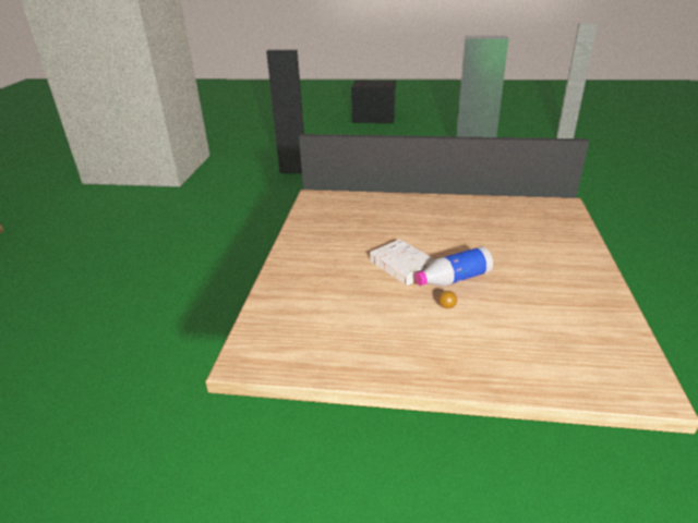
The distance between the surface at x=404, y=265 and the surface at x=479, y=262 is 16.1 cm.
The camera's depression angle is 33 degrees.
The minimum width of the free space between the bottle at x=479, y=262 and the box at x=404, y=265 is 1.1 cm.
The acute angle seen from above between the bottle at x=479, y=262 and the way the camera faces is 66 degrees.
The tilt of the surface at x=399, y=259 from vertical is 90 degrees.
